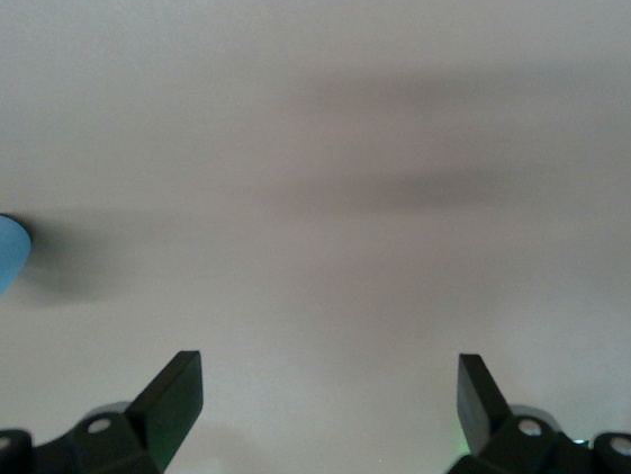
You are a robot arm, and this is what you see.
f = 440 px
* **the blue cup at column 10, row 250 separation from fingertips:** 36.6cm
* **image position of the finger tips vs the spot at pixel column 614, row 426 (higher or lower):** higher
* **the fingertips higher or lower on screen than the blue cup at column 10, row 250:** lower
